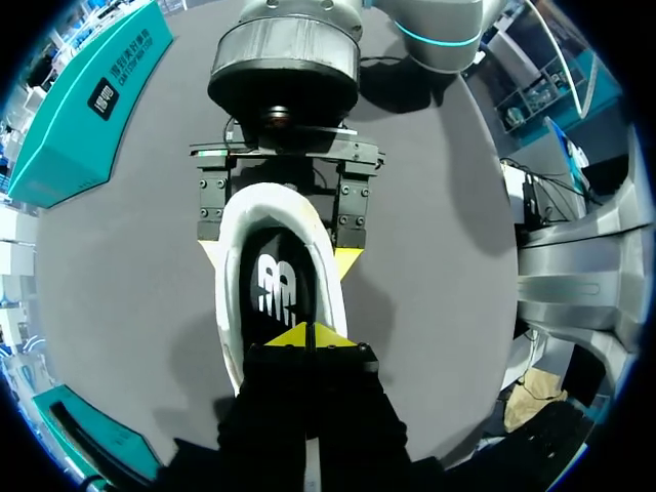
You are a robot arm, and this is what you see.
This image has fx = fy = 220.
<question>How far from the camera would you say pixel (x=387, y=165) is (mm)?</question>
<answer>~224 mm</answer>
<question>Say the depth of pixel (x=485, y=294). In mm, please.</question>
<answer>~223 mm</answer>
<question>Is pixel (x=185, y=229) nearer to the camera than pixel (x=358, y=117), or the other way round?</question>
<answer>pixel (x=185, y=229)</answer>
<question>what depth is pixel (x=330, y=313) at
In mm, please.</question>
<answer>~113 mm</answer>
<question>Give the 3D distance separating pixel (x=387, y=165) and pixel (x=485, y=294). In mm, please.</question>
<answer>~212 mm</answer>
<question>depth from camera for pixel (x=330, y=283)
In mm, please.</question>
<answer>~111 mm</answer>
